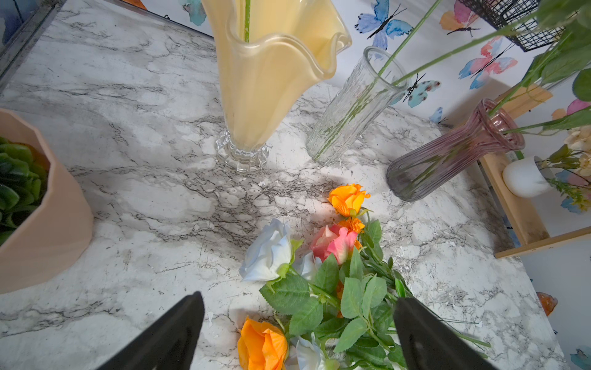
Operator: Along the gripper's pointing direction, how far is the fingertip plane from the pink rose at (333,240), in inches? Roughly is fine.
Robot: 6 in.
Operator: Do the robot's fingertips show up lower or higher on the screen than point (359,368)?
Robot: Higher.
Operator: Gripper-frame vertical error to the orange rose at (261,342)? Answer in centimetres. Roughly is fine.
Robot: Down: 16 cm.
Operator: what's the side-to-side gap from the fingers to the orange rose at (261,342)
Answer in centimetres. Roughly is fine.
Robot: Left: 4 cm.
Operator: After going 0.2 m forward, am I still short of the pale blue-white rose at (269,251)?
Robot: Nope.
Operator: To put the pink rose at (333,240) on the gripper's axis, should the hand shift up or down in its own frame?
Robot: Down.
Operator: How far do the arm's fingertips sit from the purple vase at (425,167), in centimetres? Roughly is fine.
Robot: 41 cm.
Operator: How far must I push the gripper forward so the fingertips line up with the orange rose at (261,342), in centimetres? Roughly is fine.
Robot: 7 cm.
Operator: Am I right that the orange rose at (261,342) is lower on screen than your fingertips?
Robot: Yep.
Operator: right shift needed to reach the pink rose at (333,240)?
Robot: Yep.
